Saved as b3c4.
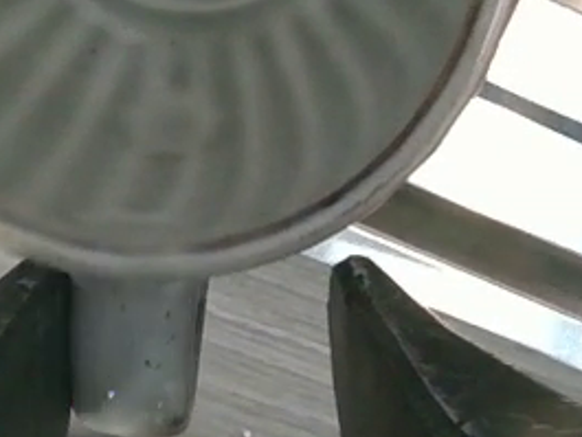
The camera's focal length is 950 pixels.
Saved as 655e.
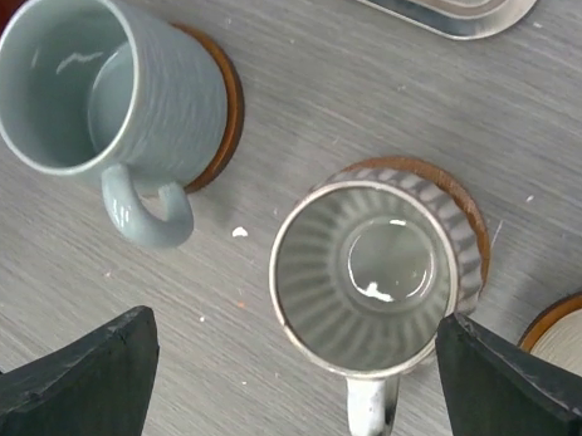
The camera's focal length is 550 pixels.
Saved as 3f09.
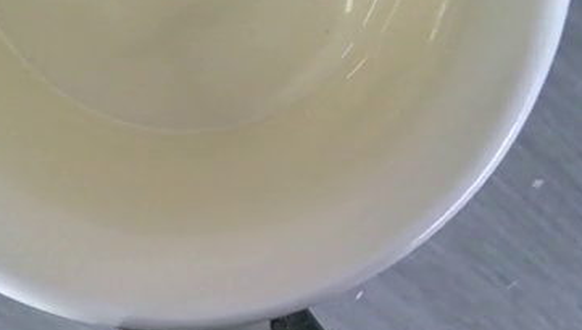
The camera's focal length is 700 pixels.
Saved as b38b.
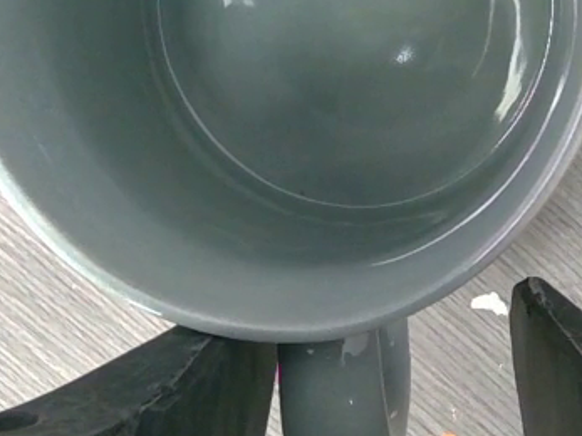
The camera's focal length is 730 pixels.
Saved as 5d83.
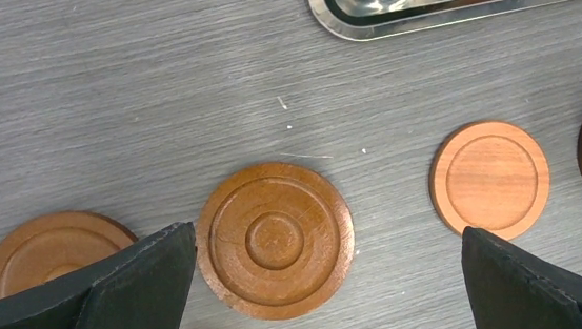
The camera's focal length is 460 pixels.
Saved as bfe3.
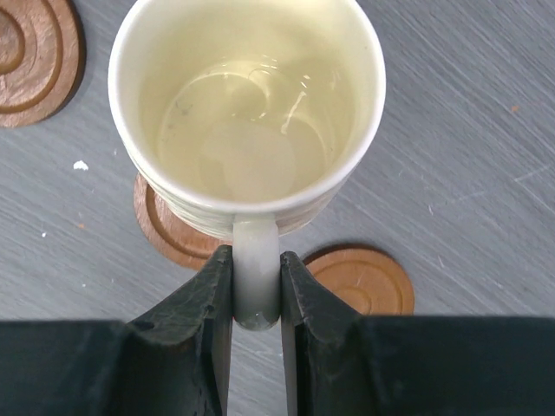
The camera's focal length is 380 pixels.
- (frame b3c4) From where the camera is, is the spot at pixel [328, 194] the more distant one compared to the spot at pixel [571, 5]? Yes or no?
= No.
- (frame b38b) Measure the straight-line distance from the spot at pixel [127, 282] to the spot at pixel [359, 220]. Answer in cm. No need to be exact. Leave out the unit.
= 6
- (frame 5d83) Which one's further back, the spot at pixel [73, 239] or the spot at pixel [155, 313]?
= spot at pixel [73, 239]
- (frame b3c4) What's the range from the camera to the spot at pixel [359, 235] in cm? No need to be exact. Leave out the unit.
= 19
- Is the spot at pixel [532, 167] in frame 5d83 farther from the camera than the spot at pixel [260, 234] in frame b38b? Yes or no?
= Yes.
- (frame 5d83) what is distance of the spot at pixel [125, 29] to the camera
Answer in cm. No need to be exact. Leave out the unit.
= 33
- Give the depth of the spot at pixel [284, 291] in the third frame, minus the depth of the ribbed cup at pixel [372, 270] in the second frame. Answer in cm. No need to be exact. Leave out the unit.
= -19
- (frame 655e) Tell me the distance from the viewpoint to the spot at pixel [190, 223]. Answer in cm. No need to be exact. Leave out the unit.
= 32
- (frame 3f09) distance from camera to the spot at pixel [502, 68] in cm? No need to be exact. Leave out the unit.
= 9
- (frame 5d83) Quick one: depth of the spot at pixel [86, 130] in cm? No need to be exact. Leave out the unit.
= 33
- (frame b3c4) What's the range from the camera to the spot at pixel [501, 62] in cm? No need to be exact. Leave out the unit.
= 18
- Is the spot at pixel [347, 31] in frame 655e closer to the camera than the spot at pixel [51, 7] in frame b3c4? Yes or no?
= No.
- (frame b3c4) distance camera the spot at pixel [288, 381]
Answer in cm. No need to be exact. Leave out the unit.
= 22
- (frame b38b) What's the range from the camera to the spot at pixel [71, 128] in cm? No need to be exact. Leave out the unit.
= 12
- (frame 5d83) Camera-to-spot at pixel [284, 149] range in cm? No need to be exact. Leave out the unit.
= 33
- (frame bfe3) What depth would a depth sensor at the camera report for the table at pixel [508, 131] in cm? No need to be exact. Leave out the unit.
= 28
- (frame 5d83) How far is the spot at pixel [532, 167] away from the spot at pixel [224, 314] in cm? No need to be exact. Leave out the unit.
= 25
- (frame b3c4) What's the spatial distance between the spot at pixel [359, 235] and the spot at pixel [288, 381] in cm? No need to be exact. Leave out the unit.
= 4
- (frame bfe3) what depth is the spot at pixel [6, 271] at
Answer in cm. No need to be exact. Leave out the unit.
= 28
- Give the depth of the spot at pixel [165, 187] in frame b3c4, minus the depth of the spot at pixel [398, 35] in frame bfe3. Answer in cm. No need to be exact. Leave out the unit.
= -13
